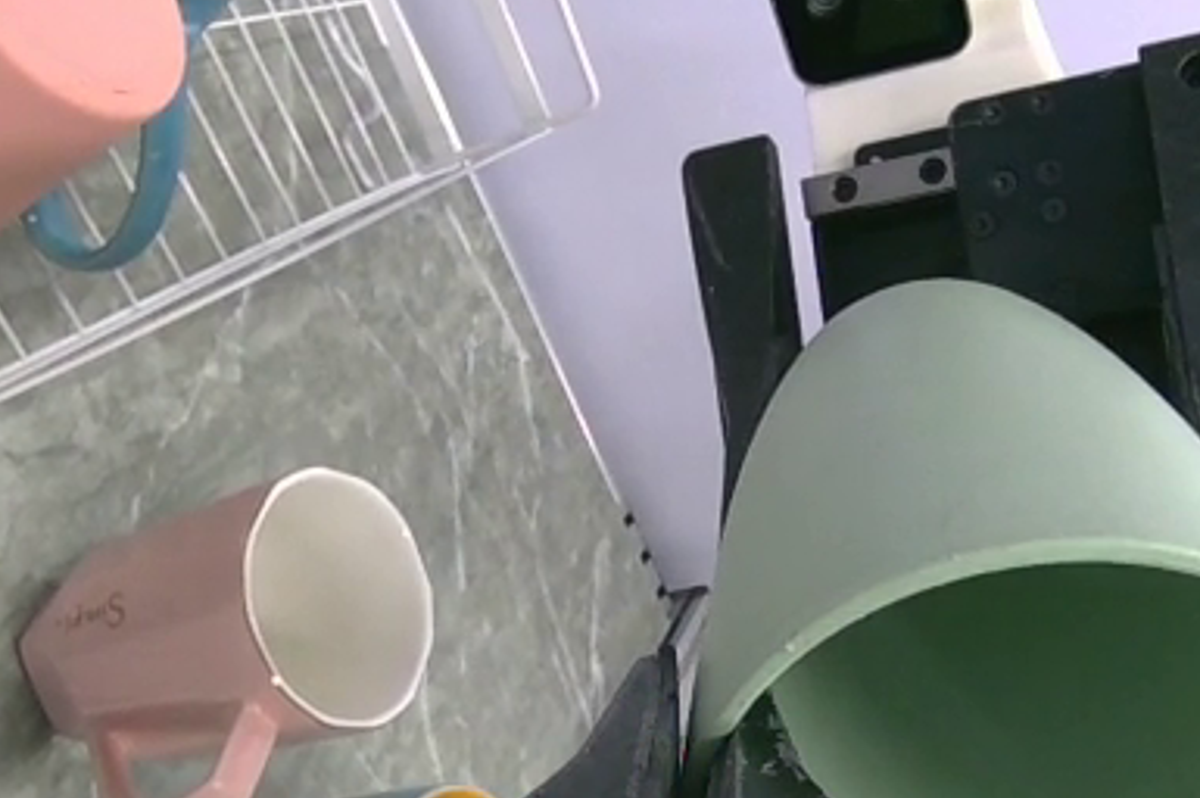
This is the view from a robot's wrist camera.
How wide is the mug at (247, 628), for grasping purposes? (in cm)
~7.7 centimeters
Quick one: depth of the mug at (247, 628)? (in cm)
~33.9 centimeters
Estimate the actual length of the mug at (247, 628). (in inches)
~4.7 inches
